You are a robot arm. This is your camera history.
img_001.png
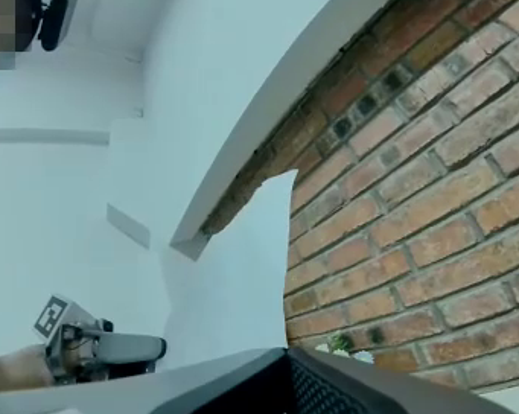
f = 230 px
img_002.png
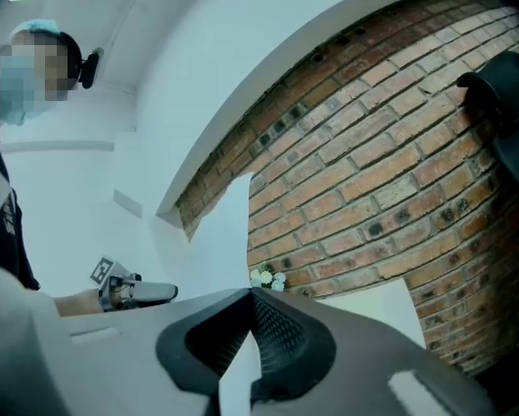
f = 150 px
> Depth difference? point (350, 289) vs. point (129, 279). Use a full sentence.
From the viewpoint, point (350, 289) is farther than point (129, 279) by approximately 5.9 in.
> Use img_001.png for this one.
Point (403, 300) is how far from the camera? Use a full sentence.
The estimated depth of point (403, 300) from the camera is 13.1 in.
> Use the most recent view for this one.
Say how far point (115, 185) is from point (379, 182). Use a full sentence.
In the real scene, point (115, 185) and point (379, 182) are separated by 48.9 in, point to point.
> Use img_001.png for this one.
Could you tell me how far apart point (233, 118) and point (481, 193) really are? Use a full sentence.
Going straight from point (233, 118) to point (481, 193) covers 19.3 in.
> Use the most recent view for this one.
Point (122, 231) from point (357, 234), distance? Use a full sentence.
distance from point (122, 231) to point (357, 234) is roughly 44.3 in
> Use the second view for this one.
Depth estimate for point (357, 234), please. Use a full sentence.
Point (357, 234) has a depth from the camera of 13.8 in.
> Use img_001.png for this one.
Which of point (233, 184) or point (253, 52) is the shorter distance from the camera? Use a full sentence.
Of point (233, 184) and point (253, 52), the camera is closer to point (253, 52).
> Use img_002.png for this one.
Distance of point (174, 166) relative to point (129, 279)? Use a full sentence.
The Euclidean distance from point (129, 279) to point (174, 166) measures 19.8 in.
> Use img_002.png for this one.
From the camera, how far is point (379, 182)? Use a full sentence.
The picture puts point (379, 182) at a depth of 12.4 in.
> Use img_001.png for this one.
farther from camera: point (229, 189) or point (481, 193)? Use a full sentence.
Checking point (229, 189) against point (481, 193), the farther from the camera turns out to be point (229, 189).
